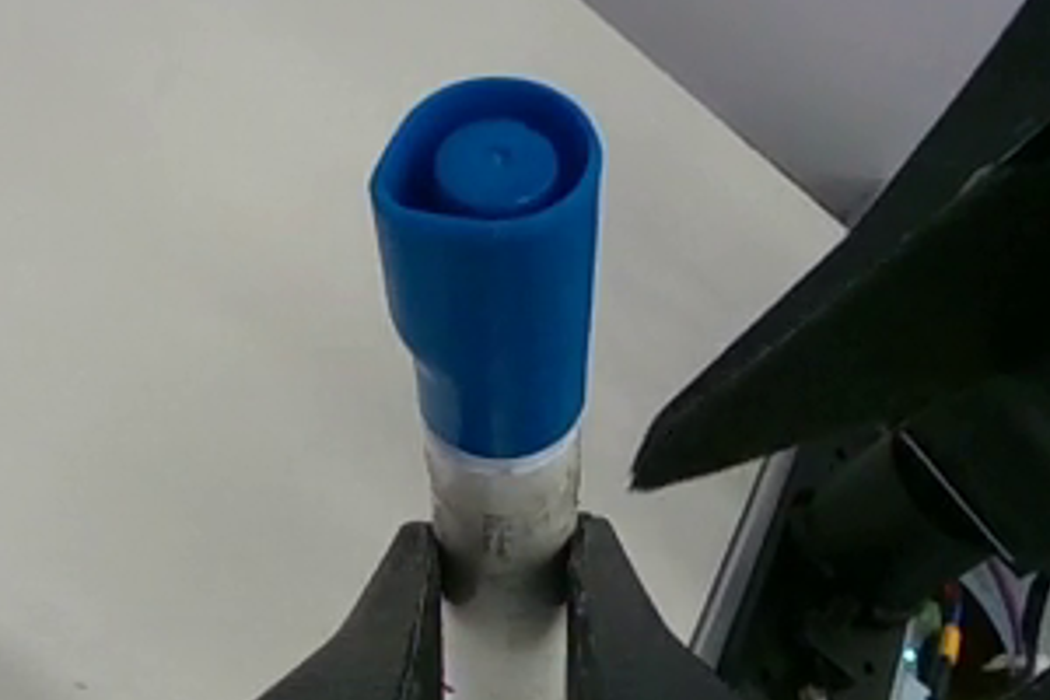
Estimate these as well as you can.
How wide is the dark blue pen cap @ (484, 180) from the gripper's point of view?

1.6 cm

